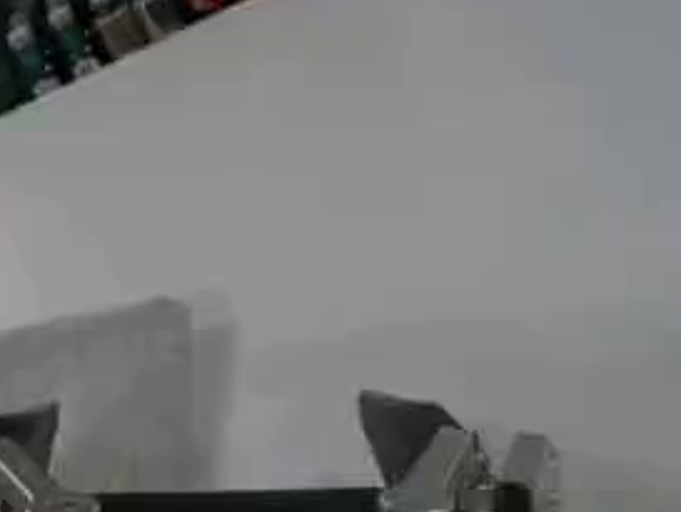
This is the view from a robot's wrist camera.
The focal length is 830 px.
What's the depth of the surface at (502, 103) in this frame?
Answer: 0.343m.
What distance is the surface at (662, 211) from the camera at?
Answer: 0.280m.
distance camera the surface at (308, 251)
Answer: 0.320m.
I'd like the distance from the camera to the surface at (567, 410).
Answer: 0.241m.
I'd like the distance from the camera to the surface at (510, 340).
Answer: 0.262m.
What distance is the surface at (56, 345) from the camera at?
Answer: 0.329m.
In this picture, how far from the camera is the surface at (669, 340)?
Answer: 0.246m.
